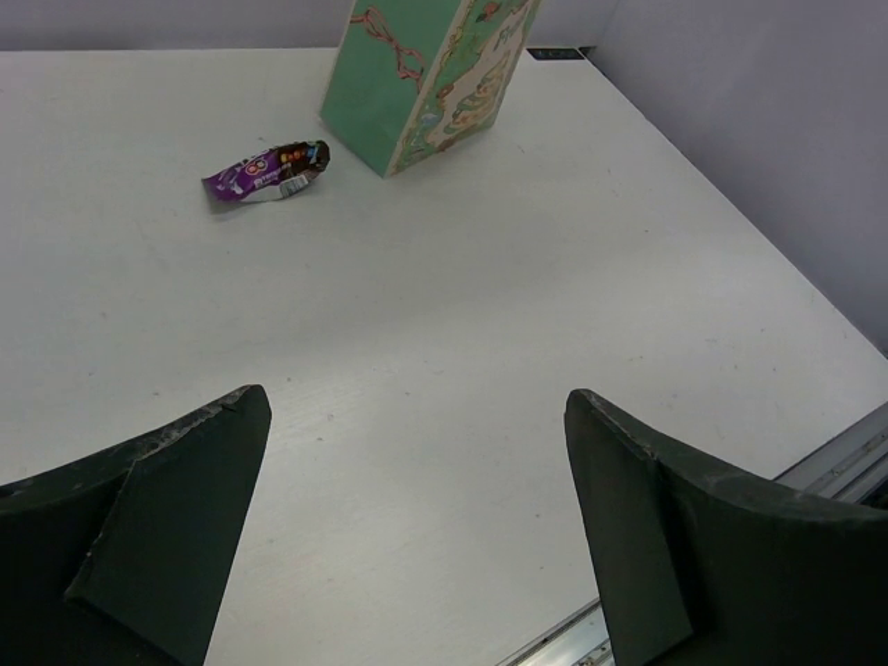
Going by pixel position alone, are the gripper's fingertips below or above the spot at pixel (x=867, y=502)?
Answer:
Above
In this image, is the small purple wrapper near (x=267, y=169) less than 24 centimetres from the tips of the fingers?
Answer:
Nope
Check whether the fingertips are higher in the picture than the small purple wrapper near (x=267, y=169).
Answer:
Nope
